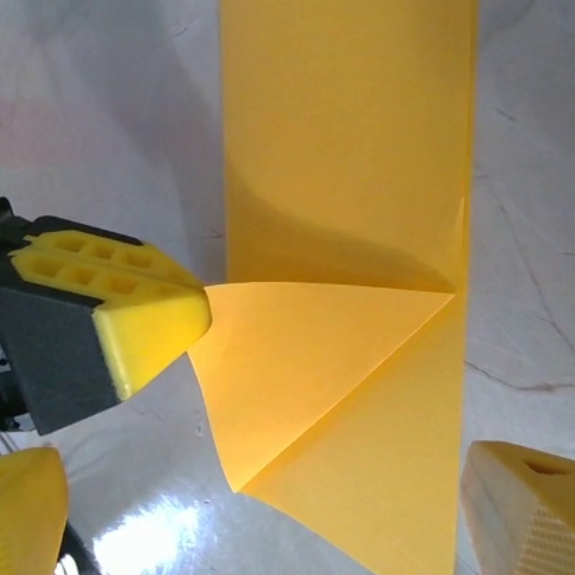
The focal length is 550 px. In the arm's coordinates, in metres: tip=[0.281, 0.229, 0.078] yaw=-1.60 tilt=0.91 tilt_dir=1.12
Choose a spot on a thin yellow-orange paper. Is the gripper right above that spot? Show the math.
Thin yellow-orange paper: pixel (329, 359)
Going straight down, the gripper lands at: (469, 385)
Offset right in the picture: about -0.047 m
Offset up in the picture: about -0.003 m
Picture right, in the arm's axes = (cos(yaw), sin(yaw)) = (cos(-1.60), sin(-1.60)) = (-0.029, -1.000)
Picture up, in the arm's axes = (-sin(yaw), cos(yaw)) = (1.000, -0.029)
Move = offset right * picture right + offset up * picture up = -0.047 * (-0.029, -1.000) + (-0.003) * (1.000, -0.029) = (-0.002, 0.047) m
Target = tip + move = (0.281, 0.229) + (-0.002, 0.047) = (0.279, 0.276) m
Distance to move = sqrt((-0.002)^2 + 0.047^2) = 0.047 m
Lined up (within 0.02 m)? 0.047 >= 0.02, so no
